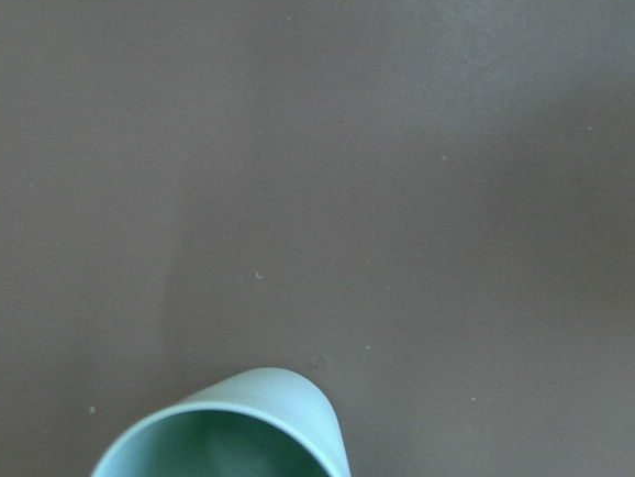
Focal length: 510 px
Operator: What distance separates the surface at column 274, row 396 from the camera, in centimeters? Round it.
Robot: 17 centimeters.
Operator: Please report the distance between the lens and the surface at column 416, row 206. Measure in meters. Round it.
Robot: Estimated at 0.21 meters.
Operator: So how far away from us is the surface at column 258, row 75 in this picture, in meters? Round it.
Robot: About 0.22 meters from the camera.
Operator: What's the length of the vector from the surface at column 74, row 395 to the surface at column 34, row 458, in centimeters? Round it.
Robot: roughly 3 centimeters
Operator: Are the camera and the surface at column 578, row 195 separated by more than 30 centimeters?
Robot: No
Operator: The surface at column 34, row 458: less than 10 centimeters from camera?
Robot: No
